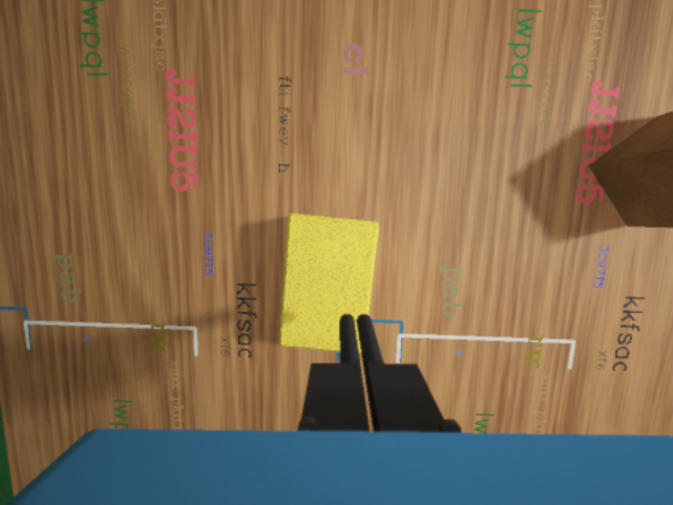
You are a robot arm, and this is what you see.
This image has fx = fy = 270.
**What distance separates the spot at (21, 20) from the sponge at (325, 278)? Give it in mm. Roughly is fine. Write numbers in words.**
Three hundred six millimetres.

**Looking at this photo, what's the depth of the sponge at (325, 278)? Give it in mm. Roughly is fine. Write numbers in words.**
One hundred eighty-nine millimetres.

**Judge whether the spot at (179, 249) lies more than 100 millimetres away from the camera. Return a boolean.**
True

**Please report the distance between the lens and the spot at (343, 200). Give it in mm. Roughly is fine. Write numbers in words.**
Two hundred twenty-one millimetres.

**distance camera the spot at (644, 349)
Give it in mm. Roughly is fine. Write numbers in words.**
Two hundred thirty-three millimetres.

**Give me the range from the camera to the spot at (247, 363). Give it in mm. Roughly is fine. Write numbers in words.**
Two hundred forty millimetres.

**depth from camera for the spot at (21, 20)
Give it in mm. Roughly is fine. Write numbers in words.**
Two hundred seven millimetres.

